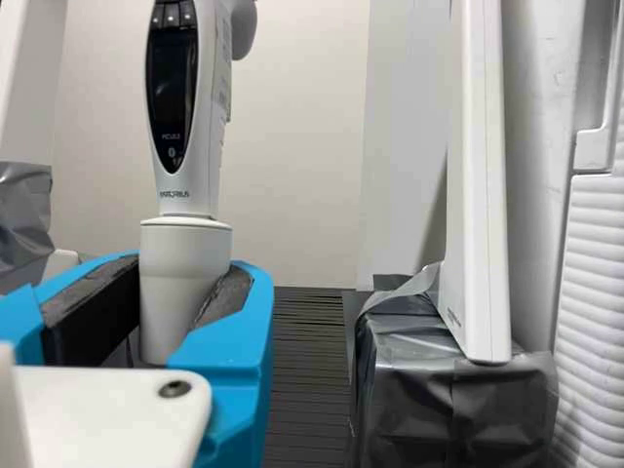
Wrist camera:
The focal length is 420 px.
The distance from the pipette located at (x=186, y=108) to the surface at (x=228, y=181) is 75 centimetres.
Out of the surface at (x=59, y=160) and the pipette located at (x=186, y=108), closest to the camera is the pipette located at (x=186, y=108).
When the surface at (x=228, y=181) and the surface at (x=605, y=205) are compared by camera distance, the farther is the surface at (x=228, y=181).
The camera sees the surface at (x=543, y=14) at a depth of 23 centimetres.
